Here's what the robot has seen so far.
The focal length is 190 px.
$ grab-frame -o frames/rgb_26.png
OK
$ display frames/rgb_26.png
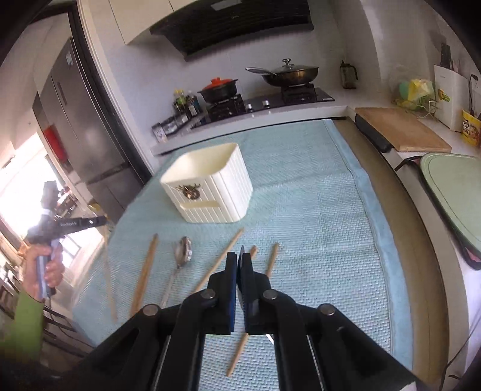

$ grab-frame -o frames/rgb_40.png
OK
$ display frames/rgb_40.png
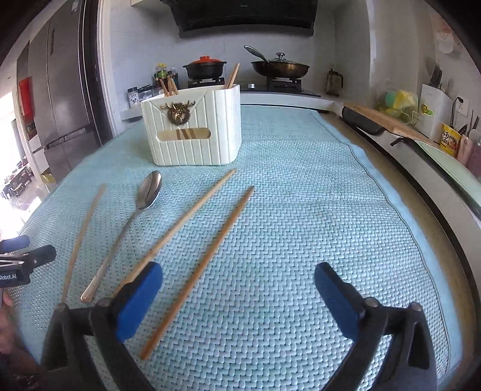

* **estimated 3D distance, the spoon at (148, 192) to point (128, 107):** 90.6 cm
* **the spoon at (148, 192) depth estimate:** 23.2 cm
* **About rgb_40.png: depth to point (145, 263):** 16.1 cm
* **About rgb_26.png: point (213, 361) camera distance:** 19.6 cm
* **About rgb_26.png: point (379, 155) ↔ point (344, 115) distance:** 32.6 cm
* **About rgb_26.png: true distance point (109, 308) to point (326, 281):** 46.0 cm
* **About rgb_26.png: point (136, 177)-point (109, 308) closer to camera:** point (109, 308)
